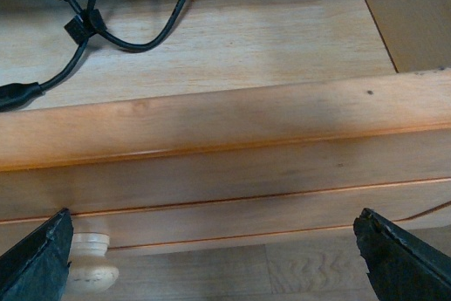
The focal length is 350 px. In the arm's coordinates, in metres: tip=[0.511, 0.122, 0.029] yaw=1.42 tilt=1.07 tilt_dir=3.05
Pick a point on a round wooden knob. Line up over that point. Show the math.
Round wooden knob: pixel (92, 261)
Where the gripper would land: (206, 216)
Offset right in the picture ≈ -0.040 m
Offset up in the picture ≈ -0.007 m
Picture right, in the arm's axes = (cos(yaw), sin(yaw)) = (cos(1.42), sin(1.42)) = (0.150, 0.989)
Picture up, in the arm's axes = (-sin(yaw), cos(yaw)) = (-0.989, 0.150)
Move = offset right × picture right + offset up × picture up = -0.040 × (0.150, 0.989) + (-0.007) × (-0.989, 0.150) = (0.001, -0.041) m
Target = tip + move = (0.511, 0.122) + (0.001, -0.041) = (0.512, 0.081) m
Length of the move = √(0.001² + (-0.041)²) = 0.041 m
Lined up before moving (within 0.02 m)? 0.041 ≥ 0.02, so no
